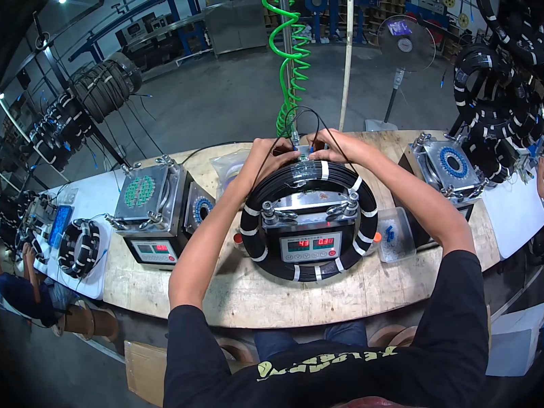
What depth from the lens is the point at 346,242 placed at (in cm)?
50.8

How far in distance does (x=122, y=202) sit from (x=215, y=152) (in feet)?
1.630

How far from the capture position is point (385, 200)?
68.5cm

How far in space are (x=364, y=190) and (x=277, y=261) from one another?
272mm

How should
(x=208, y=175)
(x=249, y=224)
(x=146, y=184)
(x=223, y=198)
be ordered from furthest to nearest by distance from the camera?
(x=208, y=175), (x=146, y=184), (x=249, y=224), (x=223, y=198)

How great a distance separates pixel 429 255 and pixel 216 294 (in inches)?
29.16

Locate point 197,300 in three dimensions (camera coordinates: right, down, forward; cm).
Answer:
(-13.6, 17.7, 33.6)

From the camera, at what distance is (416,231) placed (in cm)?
52.8

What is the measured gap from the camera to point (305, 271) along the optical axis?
1.667ft

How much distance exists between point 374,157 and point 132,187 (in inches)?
24.32

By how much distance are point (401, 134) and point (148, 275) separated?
1.253 metres

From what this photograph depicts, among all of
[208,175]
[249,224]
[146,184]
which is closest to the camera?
[249,224]

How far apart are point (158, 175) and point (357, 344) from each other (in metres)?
0.791

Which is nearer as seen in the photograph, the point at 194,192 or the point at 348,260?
the point at 348,260

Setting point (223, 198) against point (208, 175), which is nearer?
point (223, 198)

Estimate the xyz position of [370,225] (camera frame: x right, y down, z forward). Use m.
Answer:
(0.225, 0.052, 0.439)

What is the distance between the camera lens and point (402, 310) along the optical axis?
960 mm

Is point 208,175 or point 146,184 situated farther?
point 208,175

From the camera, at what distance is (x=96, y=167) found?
3.081ft

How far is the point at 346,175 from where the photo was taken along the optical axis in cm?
39.6

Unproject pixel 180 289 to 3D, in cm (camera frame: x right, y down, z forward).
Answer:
(-16.2, 15.4, 32.4)

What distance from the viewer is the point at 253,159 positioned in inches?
16.14

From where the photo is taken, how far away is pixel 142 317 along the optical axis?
4.027 ft
